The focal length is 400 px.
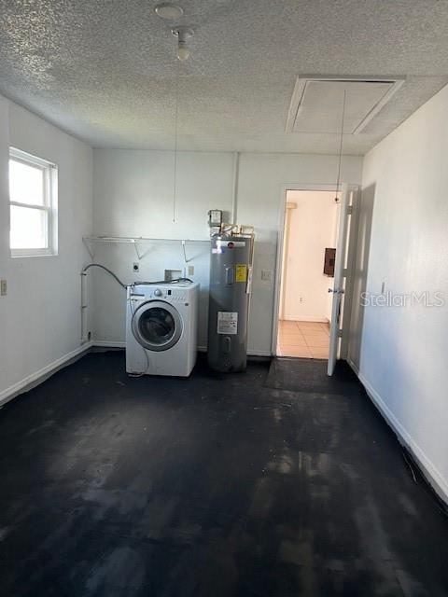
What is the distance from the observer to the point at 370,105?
9.57 ft

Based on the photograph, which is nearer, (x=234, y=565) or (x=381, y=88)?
(x=234, y=565)

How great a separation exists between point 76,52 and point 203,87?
0.84 meters

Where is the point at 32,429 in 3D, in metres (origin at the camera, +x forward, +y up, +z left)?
(2.91, -0.95, 1.39)

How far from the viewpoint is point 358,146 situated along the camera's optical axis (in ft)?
13.7

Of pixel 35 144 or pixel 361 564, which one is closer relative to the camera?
pixel 361 564

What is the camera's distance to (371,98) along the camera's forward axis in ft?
9.12

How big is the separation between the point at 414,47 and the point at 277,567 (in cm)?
261

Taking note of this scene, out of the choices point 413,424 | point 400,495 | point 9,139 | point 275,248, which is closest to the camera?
point 400,495

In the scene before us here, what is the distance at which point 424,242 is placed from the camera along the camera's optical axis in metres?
2.71

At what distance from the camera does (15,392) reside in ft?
11.3

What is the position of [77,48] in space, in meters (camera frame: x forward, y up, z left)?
(2.25, 1.41, 0.82)

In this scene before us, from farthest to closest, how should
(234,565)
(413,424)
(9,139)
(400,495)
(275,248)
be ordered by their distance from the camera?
(275,248), (9,139), (413,424), (400,495), (234,565)

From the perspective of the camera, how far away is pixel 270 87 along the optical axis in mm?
2705

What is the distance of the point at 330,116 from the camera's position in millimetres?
3172

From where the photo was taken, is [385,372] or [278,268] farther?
[278,268]

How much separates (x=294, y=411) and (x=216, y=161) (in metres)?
2.97

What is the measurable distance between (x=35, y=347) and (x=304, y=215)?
4.99 m

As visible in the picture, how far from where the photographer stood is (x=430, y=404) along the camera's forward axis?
2.48 meters

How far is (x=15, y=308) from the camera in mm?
3387

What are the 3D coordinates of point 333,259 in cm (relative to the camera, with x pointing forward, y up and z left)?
(676, 65, -185)

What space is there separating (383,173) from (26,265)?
11.0 feet

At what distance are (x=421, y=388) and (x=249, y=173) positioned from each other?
3.08 m
